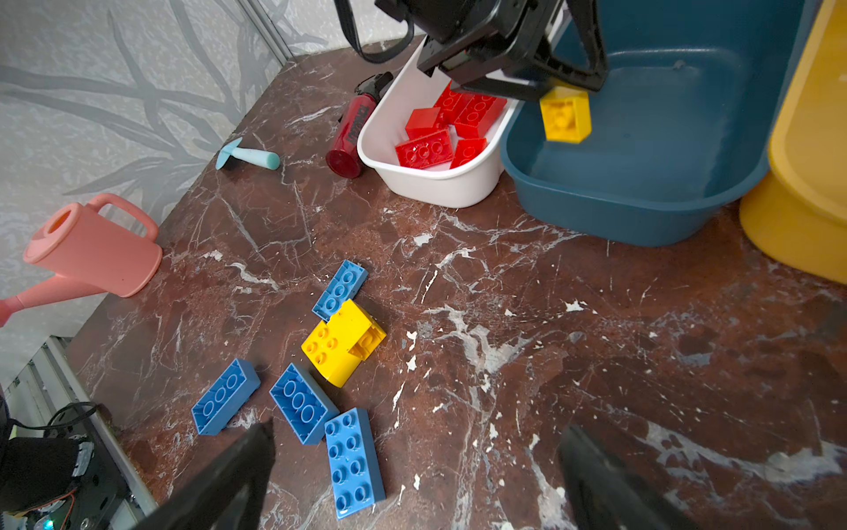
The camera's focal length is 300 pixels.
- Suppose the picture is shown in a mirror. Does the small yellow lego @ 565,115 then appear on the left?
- Yes.
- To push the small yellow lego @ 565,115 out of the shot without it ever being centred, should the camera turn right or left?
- Left.
